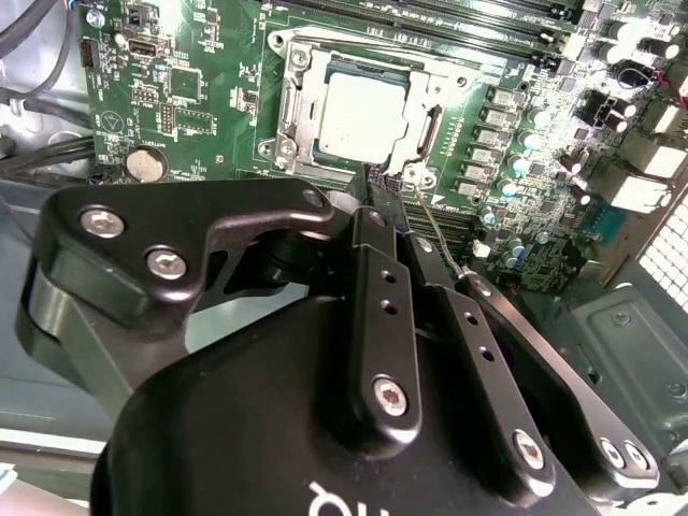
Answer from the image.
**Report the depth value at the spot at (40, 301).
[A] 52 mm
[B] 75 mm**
[B] 75 mm

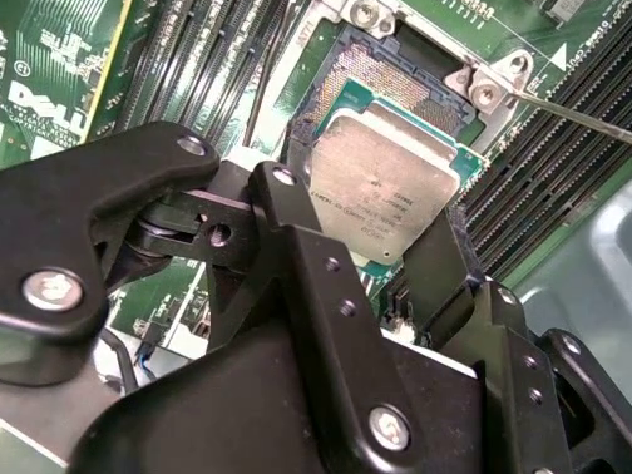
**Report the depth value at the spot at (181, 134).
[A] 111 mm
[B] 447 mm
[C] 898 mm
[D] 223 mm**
[A] 111 mm

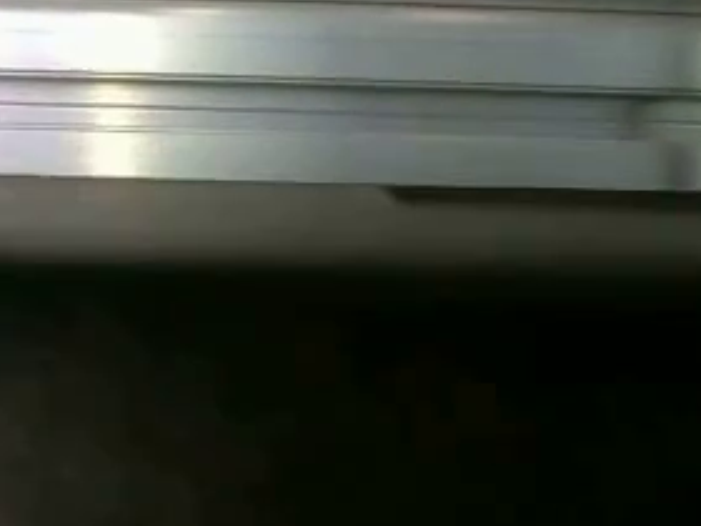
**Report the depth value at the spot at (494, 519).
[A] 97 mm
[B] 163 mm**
[B] 163 mm

